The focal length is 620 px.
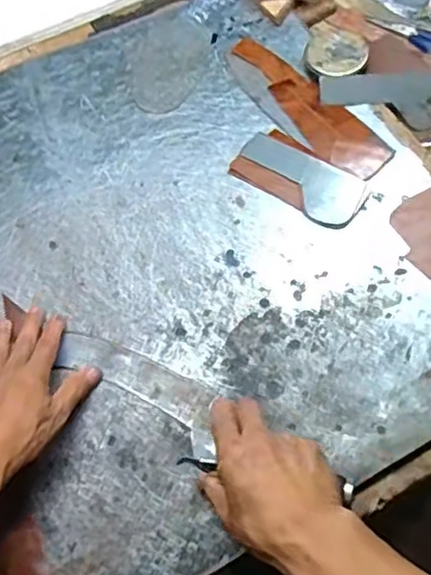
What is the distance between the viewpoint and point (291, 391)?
1.896 ft

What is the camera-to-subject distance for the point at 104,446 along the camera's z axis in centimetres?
57.6

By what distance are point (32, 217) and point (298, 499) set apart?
0.414 m

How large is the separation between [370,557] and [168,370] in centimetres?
25.5

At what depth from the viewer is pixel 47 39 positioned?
804mm

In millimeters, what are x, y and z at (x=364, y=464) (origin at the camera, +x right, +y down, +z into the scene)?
(127, 150, 541)

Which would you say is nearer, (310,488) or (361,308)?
(310,488)

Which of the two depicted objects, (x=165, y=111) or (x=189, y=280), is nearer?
(x=189, y=280)

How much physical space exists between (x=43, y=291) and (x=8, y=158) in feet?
0.596

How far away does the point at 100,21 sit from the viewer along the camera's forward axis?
2.672 ft

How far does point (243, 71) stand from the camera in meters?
0.746

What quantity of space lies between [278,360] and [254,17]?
466 millimetres

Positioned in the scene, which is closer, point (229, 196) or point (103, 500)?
point (103, 500)

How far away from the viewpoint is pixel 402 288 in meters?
0.607

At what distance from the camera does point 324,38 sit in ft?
2.434

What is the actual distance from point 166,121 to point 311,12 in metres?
0.256

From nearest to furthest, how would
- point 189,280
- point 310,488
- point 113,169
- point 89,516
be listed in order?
point 310,488 → point 89,516 → point 189,280 → point 113,169

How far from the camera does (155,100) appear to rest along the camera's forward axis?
74.0 centimetres

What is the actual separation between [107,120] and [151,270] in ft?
0.700

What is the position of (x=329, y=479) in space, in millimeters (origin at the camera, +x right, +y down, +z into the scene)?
(85, 141, 470)

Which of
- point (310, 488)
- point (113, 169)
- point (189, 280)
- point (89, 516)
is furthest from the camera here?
point (113, 169)

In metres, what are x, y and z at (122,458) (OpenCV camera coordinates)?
(-0.081, 0.149, 0.571)

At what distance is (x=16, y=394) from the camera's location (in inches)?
21.33
